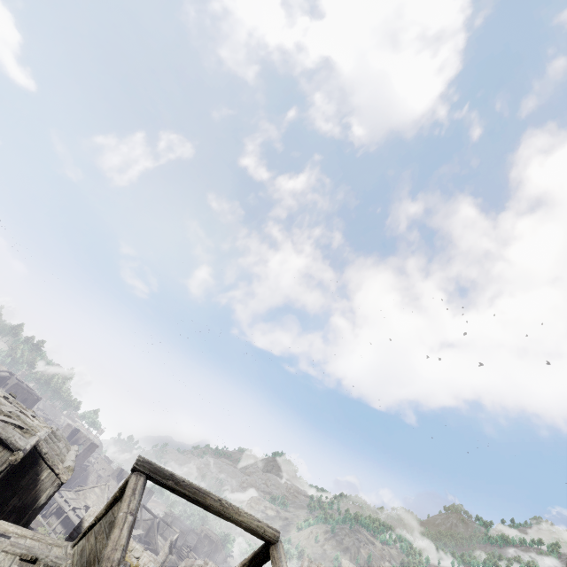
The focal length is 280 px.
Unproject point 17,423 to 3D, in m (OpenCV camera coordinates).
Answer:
(-12.04, 6.35, 12.82)

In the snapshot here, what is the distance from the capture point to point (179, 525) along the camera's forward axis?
64812 mm

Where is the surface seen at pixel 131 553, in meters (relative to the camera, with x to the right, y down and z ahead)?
(-9.91, 17.59, 18.48)

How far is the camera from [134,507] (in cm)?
698

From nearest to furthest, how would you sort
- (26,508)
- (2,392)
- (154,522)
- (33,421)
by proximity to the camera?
(26,508)
(33,421)
(2,392)
(154,522)

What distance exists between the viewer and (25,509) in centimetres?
1248

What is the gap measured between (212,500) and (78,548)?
4398 millimetres

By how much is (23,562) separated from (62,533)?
4234cm

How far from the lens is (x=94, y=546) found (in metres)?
7.25

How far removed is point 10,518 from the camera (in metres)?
12.1

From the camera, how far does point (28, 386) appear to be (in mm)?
50156

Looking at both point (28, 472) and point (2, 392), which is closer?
point (28, 472)

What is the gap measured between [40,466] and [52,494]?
141 cm

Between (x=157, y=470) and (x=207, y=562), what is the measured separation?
36245 mm

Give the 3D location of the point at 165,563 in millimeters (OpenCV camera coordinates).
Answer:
(-13213, 31226, 31672)

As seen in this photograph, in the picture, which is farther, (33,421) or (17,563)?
(33,421)

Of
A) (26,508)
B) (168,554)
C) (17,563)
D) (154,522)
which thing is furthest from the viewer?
(154,522)

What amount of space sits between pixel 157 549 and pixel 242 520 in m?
52.9

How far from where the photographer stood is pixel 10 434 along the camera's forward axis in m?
11.5

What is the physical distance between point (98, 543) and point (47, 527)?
44233 mm

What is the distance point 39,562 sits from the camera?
25.3 feet

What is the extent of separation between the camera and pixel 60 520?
35.6 meters

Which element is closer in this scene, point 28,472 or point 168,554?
point 28,472
